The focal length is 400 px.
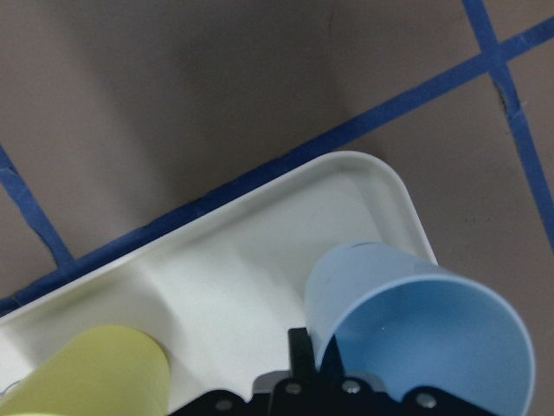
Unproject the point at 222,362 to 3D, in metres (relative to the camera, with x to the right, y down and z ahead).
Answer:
(-0.031, 0.083, 0.217)

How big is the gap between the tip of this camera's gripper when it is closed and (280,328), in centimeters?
5.8

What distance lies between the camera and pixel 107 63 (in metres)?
0.187

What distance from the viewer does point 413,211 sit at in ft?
0.670

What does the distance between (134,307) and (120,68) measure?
118 millimetres

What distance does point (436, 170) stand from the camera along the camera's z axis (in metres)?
0.213

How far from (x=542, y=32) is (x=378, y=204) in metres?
0.122

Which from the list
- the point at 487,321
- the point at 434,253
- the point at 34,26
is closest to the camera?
the point at 487,321

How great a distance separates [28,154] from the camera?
0.191m

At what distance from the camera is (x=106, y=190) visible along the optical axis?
197mm

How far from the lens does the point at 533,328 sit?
237 mm

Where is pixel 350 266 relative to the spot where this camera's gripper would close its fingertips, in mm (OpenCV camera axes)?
(17, -34, 4)

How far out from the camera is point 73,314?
0.667 ft

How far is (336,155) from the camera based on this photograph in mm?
197

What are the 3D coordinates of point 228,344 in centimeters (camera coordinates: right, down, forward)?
(-2.7, 7.2, 21.6)

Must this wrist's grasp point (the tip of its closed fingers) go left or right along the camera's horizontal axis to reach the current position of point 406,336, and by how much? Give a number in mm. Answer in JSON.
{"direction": "right", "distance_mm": 48}

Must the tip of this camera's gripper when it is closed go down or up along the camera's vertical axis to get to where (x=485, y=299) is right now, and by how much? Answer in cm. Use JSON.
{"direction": "up", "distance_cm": 2.6}

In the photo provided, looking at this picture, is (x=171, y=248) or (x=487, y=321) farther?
(x=171, y=248)

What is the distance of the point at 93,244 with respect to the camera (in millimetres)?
202

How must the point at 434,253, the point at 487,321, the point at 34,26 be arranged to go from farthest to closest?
1. the point at 434,253
2. the point at 34,26
3. the point at 487,321

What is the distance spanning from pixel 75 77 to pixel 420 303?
19.3cm

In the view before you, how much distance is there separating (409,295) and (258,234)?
0.266 ft

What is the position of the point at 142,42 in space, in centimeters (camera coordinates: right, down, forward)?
(-6.4, -7.8, 18.7)

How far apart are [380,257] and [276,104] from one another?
91mm

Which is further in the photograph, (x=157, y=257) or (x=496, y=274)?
(x=496, y=274)

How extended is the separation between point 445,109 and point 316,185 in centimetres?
7.8

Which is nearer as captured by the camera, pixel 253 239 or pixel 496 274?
pixel 253 239
